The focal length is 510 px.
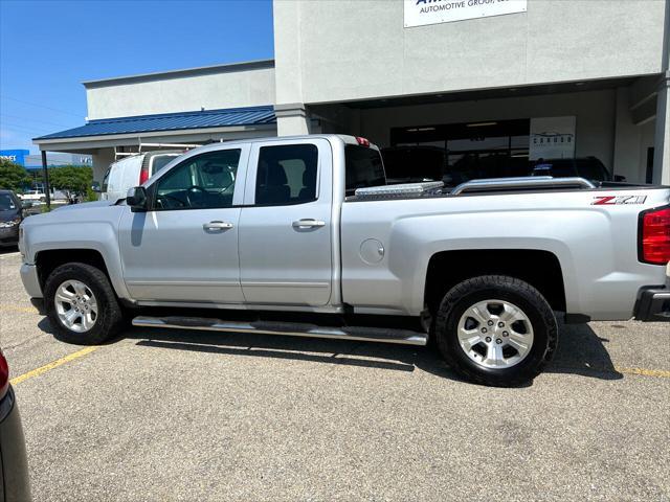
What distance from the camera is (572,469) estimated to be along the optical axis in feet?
9.37

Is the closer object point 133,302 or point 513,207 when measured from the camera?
point 513,207

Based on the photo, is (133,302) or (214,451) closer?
(214,451)

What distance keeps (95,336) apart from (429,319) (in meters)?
3.28

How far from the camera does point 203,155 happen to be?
473 cm

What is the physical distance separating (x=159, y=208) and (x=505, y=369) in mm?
3314

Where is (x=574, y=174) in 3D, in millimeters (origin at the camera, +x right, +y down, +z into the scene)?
(5268, -1694, 11289)

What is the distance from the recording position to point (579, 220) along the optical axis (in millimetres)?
3562

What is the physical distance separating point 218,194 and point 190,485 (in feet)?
8.44

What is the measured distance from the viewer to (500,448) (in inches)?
122

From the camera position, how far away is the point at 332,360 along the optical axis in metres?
4.57

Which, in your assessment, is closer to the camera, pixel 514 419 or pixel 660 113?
pixel 514 419

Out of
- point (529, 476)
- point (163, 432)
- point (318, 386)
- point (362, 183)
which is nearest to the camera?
point (529, 476)

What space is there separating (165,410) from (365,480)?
5.37 ft

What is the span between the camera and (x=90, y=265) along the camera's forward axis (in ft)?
16.8

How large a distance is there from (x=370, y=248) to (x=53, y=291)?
3315 millimetres

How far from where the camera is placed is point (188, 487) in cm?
280

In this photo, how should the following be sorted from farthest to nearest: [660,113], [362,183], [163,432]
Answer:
[660,113], [362,183], [163,432]

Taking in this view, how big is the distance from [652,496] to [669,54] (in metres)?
9.56

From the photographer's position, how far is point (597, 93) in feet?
45.1

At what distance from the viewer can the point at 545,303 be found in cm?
374

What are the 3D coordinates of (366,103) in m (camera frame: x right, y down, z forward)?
(0.84, -3.91, 13.54)

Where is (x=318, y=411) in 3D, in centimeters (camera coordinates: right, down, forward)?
(-11, 113, 360)
